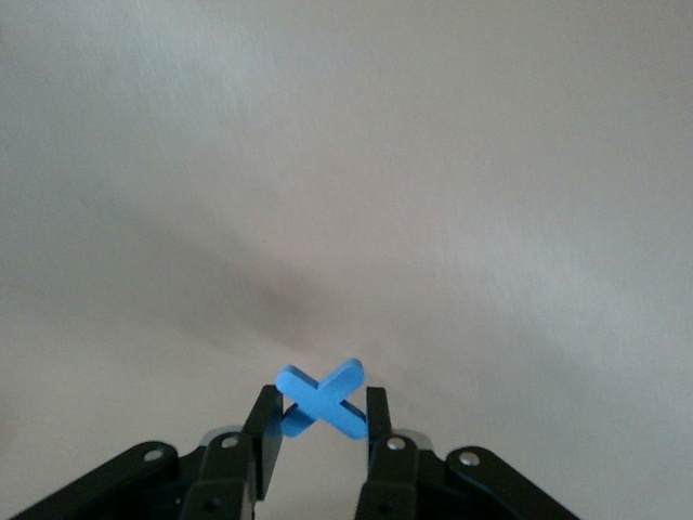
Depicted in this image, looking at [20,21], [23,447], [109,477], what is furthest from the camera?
[23,447]

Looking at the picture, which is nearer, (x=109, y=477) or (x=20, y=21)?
(x=109, y=477)

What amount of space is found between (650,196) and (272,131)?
0.631 ft

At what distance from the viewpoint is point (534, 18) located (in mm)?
197

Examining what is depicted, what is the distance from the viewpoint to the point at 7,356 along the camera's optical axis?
213 millimetres

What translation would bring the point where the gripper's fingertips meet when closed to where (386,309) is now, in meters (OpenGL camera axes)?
(0.029, 0.039, -0.052)

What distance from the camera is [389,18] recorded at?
0.638 feet

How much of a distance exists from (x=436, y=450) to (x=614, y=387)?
4.05 inches

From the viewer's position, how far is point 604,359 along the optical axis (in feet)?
0.736

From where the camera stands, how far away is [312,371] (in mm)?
220

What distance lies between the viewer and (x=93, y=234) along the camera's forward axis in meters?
0.205

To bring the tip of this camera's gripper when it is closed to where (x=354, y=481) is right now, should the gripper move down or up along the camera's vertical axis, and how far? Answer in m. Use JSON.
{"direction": "down", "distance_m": 0.058}

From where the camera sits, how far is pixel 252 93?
0.197 m

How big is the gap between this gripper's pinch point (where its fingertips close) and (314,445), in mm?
72

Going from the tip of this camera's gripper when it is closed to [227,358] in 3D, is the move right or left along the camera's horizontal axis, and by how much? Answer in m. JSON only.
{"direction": "left", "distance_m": 0.053}

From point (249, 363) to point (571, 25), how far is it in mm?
229

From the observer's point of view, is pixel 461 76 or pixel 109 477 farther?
pixel 461 76

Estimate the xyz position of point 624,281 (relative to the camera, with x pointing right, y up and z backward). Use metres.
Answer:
(0.144, -0.009, -0.218)

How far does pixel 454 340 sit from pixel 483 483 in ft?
0.404

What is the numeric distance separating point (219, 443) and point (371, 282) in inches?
4.52

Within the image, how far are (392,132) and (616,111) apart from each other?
0.365 ft

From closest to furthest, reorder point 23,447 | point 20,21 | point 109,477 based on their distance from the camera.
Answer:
point 109,477 < point 20,21 < point 23,447

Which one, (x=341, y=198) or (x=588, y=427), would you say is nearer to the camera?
(x=341, y=198)

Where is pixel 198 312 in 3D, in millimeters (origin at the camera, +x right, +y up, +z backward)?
(-77, -24, -213)

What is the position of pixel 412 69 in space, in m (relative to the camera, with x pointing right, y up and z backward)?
(0.029, 0.092, -0.198)

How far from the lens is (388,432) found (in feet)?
0.413

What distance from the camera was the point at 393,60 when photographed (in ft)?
0.647
